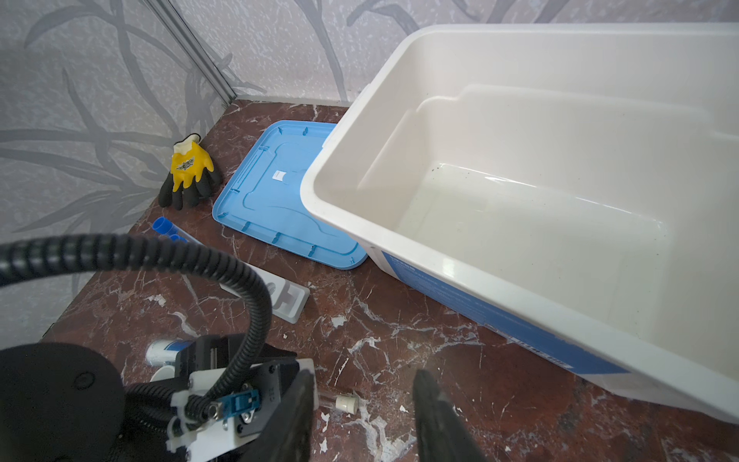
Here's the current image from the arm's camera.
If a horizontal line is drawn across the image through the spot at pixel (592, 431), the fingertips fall above it.
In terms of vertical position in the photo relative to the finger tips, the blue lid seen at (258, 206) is further up.
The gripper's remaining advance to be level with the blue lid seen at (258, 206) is 39 cm.
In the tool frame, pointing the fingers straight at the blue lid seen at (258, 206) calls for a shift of 18 cm left and 9 cm down.
